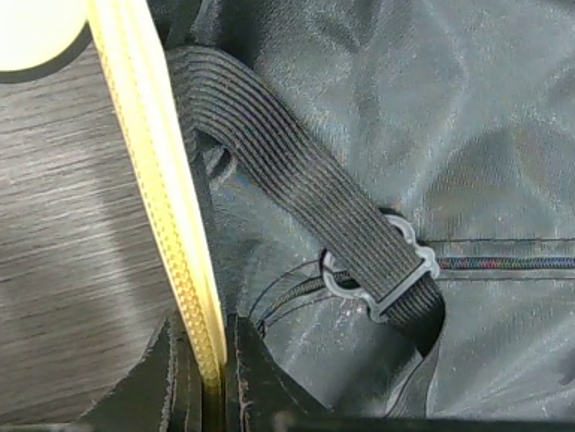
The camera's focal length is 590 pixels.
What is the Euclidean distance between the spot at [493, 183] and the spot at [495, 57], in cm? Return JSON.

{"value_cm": 4.7}

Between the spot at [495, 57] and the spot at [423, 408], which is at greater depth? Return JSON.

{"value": "spot at [423, 408]"}

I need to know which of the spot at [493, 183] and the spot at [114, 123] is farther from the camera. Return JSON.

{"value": "spot at [493, 183]"}

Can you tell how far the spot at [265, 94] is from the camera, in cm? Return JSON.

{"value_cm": 19.6}

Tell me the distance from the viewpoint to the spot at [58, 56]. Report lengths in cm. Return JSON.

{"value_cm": 18.5}

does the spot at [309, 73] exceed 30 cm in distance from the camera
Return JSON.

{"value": false}

